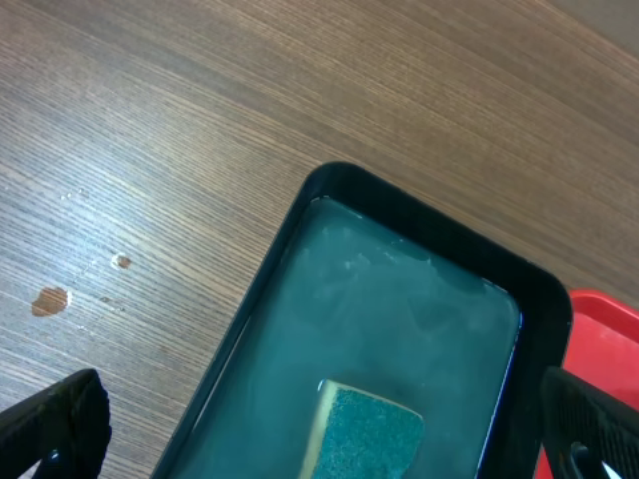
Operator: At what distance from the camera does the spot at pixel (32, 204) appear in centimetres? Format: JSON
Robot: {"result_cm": 24.9}
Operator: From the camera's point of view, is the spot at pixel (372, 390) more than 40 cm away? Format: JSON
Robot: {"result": false}
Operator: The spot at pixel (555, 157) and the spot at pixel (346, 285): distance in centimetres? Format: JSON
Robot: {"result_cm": 21.1}
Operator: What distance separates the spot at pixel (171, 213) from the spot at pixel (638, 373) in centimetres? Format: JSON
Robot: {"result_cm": 34.5}
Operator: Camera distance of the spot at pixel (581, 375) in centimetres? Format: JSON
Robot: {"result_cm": 29.8}
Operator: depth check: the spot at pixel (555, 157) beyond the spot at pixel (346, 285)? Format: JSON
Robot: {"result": true}
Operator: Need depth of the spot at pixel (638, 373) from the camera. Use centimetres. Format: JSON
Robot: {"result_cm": 30.9}
